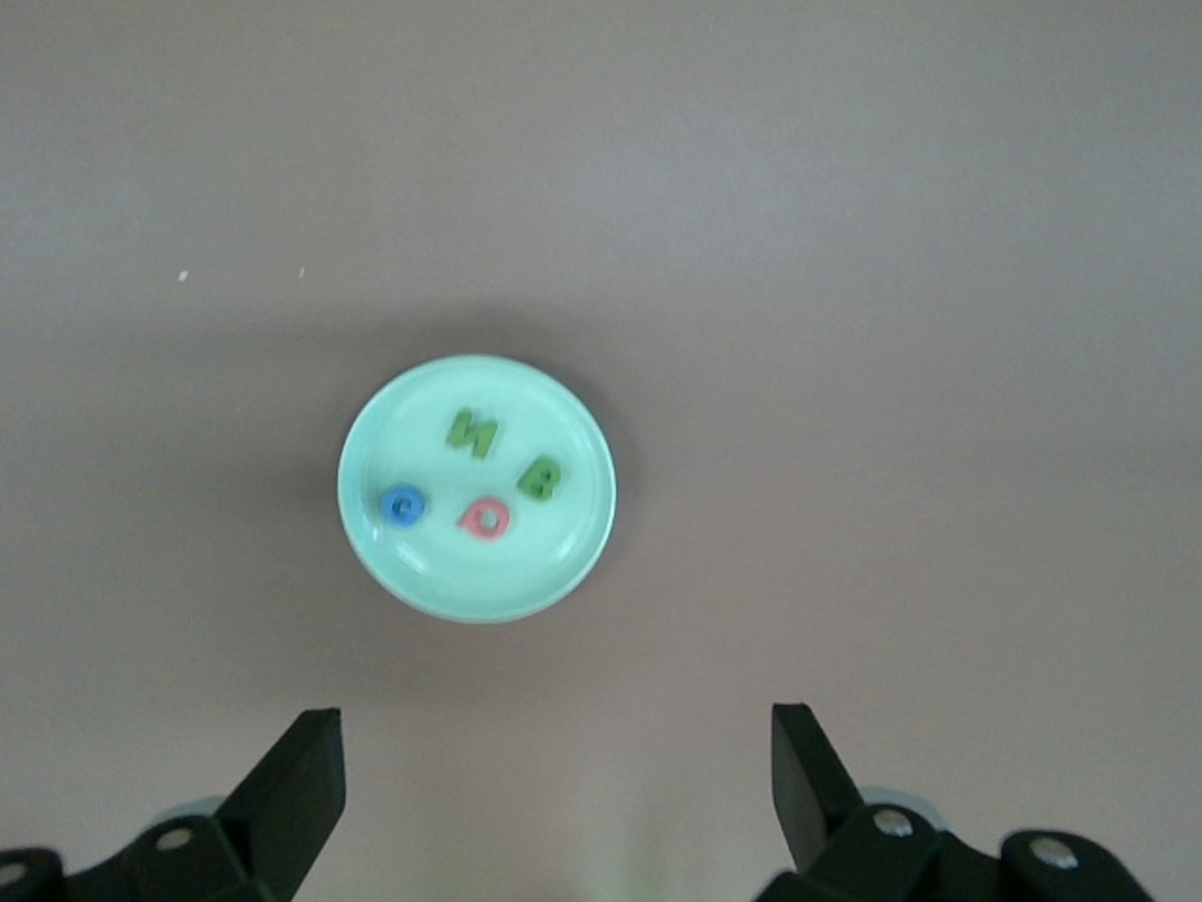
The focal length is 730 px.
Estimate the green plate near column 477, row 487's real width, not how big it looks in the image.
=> 19.9 centimetres
